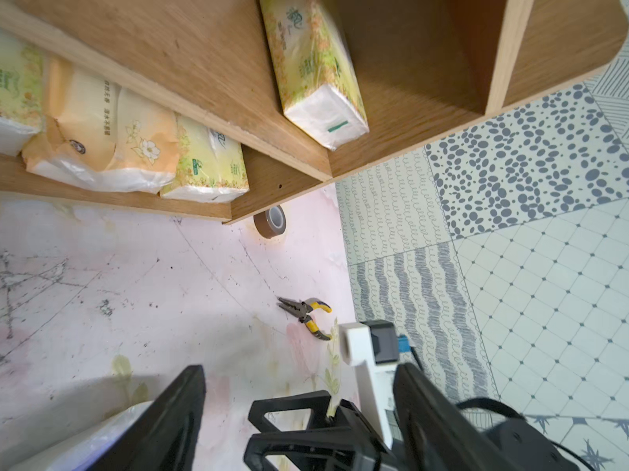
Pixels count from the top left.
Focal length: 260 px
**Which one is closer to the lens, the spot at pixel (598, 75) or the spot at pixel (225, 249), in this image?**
spot at pixel (225, 249)

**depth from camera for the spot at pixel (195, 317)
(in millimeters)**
295

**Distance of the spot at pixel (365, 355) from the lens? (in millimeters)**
231

